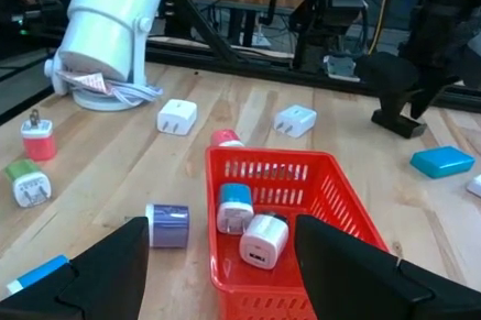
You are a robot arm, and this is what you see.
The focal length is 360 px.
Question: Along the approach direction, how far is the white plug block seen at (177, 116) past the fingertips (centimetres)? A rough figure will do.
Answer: 34cm.

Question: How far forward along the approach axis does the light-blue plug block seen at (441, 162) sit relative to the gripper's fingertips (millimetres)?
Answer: 287mm.

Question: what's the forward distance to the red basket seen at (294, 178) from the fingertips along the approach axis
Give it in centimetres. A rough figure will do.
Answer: 21cm.

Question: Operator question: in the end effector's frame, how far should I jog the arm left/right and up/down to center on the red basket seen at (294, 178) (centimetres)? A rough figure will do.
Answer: 8cm to the right, 6cm down.

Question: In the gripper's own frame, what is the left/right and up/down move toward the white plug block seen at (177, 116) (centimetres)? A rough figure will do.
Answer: 3cm to the left, 3cm down.

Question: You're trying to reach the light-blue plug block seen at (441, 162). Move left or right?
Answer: Right.

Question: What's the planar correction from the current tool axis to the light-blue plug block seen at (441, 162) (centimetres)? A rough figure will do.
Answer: 27cm to the right, 7cm down.

